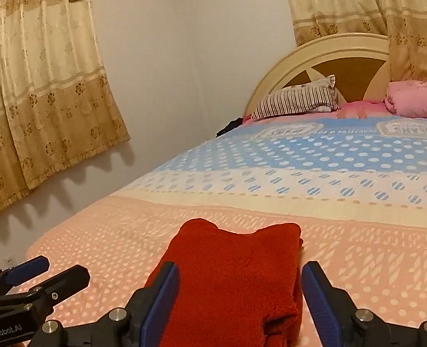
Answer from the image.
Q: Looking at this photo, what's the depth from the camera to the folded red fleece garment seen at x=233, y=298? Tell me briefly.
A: Looks like 220 millimeters.
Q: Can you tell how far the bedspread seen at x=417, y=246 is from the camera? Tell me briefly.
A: 260 millimeters from the camera.
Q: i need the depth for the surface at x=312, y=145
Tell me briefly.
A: The surface at x=312, y=145 sits about 851 millimeters away.
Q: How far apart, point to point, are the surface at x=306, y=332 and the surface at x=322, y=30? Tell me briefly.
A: Estimated: 2068 millimeters.
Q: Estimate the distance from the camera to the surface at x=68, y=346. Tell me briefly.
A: Maybe 66 millimeters.
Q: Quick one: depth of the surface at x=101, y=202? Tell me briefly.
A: That's 866 millimeters.
